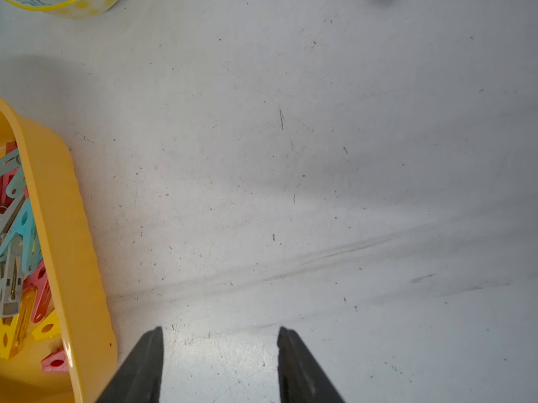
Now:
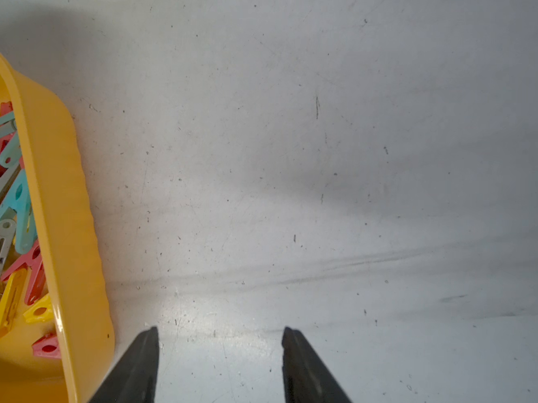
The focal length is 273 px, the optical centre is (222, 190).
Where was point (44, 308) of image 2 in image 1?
[51, 325]
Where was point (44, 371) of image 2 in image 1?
[53, 387]
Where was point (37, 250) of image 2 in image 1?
[42, 270]
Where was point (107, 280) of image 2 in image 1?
[107, 293]
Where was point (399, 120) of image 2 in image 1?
[354, 123]
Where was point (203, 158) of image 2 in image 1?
[186, 174]
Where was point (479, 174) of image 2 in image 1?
[430, 163]
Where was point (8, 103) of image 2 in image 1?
[12, 142]
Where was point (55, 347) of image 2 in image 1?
[63, 361]
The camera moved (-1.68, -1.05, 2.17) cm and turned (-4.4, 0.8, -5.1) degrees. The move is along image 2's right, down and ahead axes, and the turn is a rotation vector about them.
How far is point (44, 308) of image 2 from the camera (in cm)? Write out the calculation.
In image 1: (51, 325)
Lens distortion: small, but non-square pixels can throw off triangulation
Depth by eye ≈ 21.3 cm
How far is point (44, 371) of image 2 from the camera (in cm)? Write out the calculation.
In image 1: (53, 387)
Lens distortion: small, but non-square pixels can throw off triangulation
Depth by eye ≈ 22.1 cm
